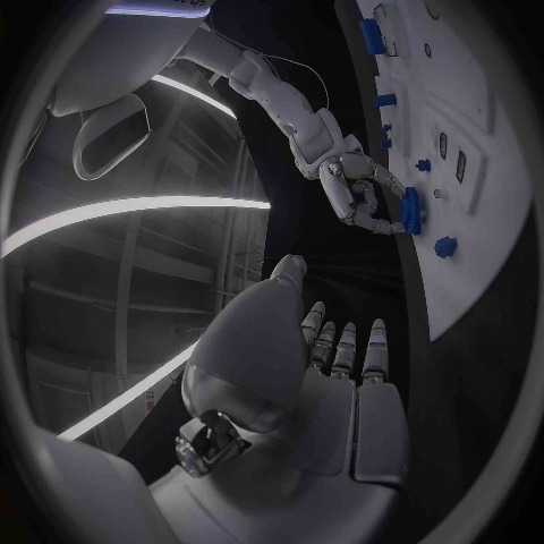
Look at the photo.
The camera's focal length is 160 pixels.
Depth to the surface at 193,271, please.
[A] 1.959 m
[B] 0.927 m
A

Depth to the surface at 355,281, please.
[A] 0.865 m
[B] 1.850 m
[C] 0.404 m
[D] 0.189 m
A

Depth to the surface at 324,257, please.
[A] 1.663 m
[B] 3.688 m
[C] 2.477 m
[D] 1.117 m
D

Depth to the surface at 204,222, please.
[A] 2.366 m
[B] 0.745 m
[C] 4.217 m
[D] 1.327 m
A

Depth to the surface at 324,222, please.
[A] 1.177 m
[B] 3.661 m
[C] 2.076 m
A

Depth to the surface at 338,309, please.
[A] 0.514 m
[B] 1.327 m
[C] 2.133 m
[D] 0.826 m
D

